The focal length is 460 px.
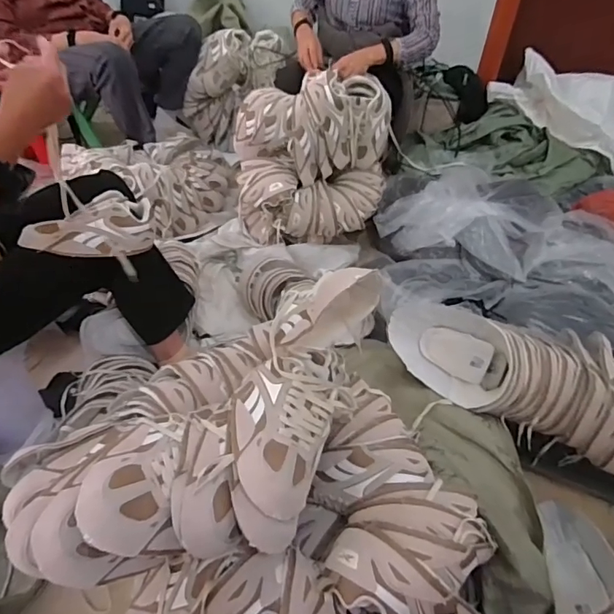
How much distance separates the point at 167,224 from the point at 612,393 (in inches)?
46.19

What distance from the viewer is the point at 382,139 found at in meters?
1.246

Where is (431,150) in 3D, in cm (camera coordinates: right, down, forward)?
(45.2, -56.9, 165.5)

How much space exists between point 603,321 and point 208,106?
1469 millimetres

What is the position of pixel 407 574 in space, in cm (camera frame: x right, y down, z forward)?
(11.1, 29.4, 50.0)

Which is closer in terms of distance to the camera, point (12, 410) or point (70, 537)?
point (70, 537)

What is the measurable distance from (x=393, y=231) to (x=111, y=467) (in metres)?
0.983

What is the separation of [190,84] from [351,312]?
1355 millimetres

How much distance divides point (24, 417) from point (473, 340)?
869 millimetres

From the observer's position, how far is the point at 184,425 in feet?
1.910

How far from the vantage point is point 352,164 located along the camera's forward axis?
4.160 feet

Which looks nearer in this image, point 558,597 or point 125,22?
point 558,597

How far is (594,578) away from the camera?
74.4cm

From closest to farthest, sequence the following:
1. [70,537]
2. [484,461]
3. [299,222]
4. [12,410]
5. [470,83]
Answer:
[70,537] < [484,461] < [12,410] < [299,222] < [470,83]

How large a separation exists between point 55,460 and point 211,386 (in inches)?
8.93

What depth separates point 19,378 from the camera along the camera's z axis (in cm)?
84.4

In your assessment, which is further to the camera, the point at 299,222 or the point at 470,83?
the point at 470,83

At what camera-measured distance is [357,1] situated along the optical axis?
4.356 ft

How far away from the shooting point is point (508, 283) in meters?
1.195

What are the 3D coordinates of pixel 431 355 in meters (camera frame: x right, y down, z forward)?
(0.240, 0.094, 0.879)

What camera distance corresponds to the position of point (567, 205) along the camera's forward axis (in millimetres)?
1457

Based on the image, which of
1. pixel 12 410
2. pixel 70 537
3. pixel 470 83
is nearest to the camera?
pixel 70 537

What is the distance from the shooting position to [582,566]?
0.768m
